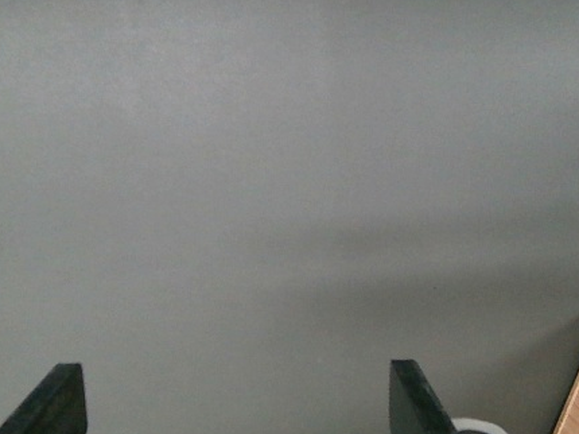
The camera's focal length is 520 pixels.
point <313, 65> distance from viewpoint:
547 mm
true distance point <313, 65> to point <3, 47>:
327 mm
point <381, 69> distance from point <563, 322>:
358 mm
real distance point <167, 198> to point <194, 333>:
160 mm
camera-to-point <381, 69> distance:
551 mm
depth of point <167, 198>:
570 mm
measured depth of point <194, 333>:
604 mm
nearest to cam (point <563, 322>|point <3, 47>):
Point <3, 47>
